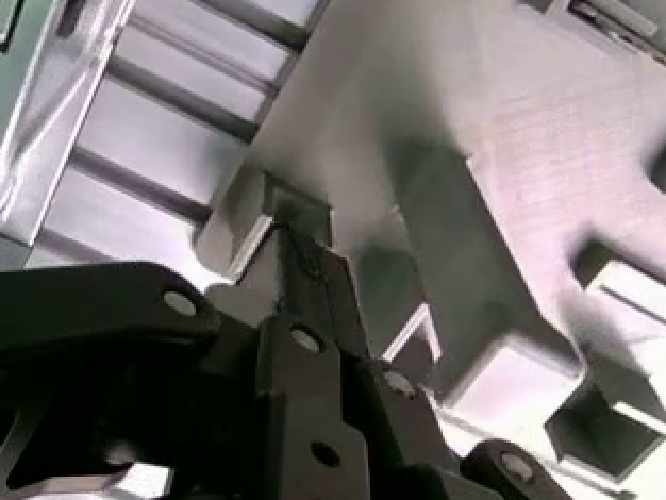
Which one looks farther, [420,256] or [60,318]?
[420,256]

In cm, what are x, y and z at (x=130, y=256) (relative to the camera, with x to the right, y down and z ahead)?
(-8.6, 0.3, 35.2)

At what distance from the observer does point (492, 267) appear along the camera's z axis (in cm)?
24.7

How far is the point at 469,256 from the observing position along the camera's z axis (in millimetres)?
265

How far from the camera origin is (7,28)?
0.468 feet

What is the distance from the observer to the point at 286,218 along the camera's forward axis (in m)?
0.335

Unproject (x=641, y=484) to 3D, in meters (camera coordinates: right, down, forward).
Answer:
(0.152, 0.116, 0.424)

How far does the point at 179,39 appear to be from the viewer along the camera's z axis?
31.6cm

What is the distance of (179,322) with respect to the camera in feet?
0.382

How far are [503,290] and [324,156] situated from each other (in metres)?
0.121

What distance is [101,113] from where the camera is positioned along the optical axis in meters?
0.325

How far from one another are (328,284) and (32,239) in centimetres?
22.1

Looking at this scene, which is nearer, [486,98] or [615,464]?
[486,98]

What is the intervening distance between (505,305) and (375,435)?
111mm

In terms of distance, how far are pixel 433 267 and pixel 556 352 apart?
7.8 centimetres

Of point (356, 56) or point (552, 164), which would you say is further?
point (552, 164)

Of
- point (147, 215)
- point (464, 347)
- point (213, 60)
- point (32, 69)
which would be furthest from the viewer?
point (147, 215)

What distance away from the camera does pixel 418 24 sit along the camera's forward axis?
313 millimetres

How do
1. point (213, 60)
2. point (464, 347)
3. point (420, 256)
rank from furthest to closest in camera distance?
point (213, 60) > point (420, 256) > point (464, 347)

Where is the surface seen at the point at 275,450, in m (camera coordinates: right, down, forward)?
(-0.006, 0.022, 0.091)

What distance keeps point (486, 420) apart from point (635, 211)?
0.163 metres

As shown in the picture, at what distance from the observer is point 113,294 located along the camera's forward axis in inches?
4.36

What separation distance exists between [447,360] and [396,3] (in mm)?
140
